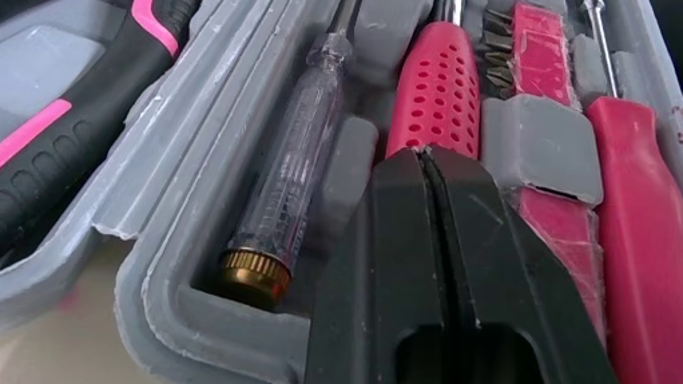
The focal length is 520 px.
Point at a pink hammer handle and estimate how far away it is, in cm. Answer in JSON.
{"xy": [439, 80], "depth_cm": 12.7}
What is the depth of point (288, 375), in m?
0.075
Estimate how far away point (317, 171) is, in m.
0.107
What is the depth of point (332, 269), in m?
0.071
